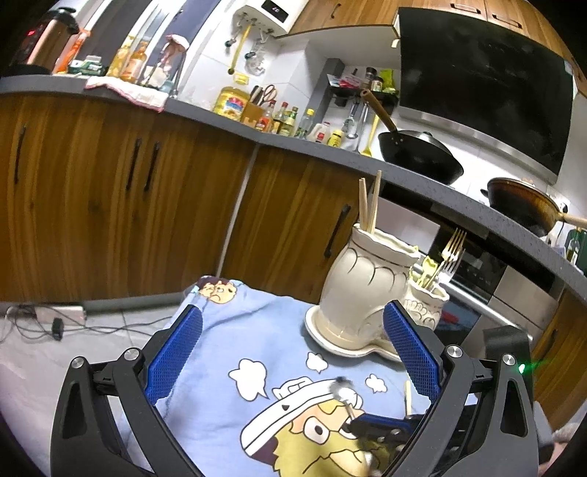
Out of the spot at x=478, y=164 and the spot at x=358, y=146, which one is the farther away?
the spot at x=358, y=146
The spot at x=219, y=314 is how far from the camera in centimetres?
23.6 cm
Please compute the straight-line distance between the spot at x=358, y=146 and the spot at x=320, y=309. Report lengths in centimetres.
108.1 cm
Is the spot at x=297, y=377 further back in the scene than the spot at x=301, y=333?
no
I want to know how far the spot at x=320, y=309 is from the camera. Report lengths in centimetres.
26.4 cm
Could you tell me how far apart the spot at x=330, y=340 and the spot at x=297, y=377 really are in centimetres?
6.3 cm
Estimate the distance from the camera to the spot at x=330, y=340. Report lengths in centimetres.
24.5 cm
